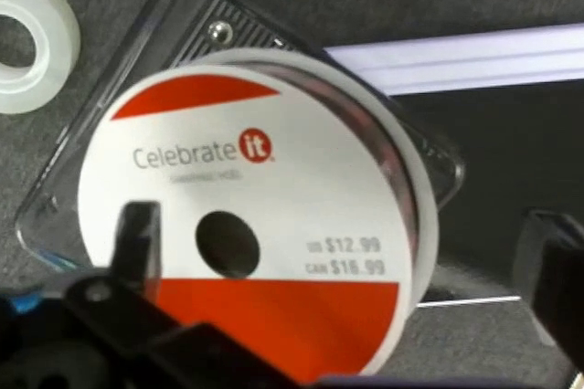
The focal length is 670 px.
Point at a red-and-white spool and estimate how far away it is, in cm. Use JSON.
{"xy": [251, 138], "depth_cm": 17.3}
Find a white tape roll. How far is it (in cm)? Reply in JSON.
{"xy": [7, 89], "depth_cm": 27.3}
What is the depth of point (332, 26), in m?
0.283
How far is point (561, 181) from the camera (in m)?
0.305
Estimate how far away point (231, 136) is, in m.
0.176
